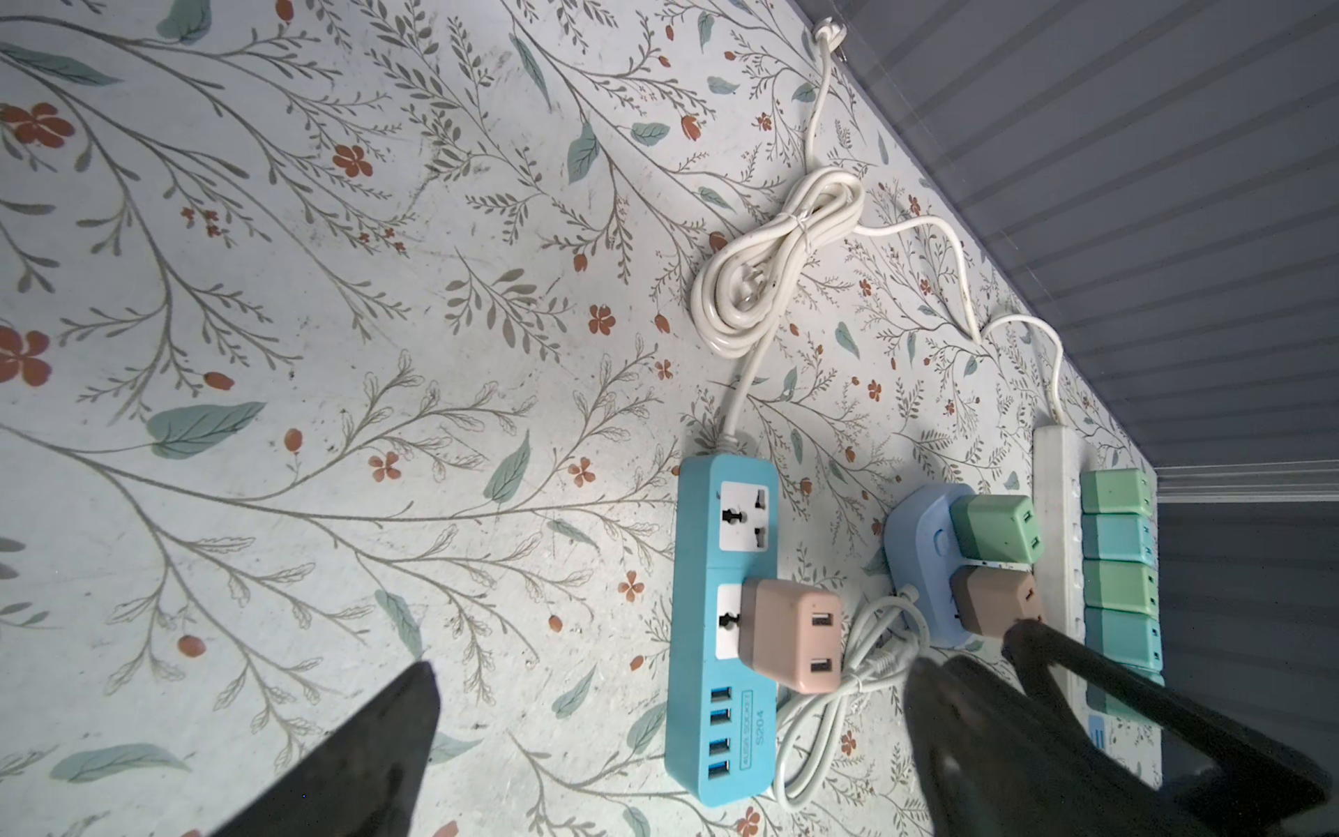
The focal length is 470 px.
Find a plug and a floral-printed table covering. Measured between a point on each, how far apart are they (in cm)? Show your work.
Plug: at (792, 614), depth: about 21.6 cm
Floral-printed table covering: at (365, 385), depth: about 20.0 cm
Difference in the image plane: about 21.0 cm
Depth difference = 21.6 - 20.0 = 1.6 cm
Total distance = sqrt(difference in the image plane^2 + depth difference^2) = sqrt(21.0^2 + 1.6^2) = 21.1 cm
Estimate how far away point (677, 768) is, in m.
0.236
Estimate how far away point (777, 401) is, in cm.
32.2
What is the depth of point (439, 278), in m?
0.221
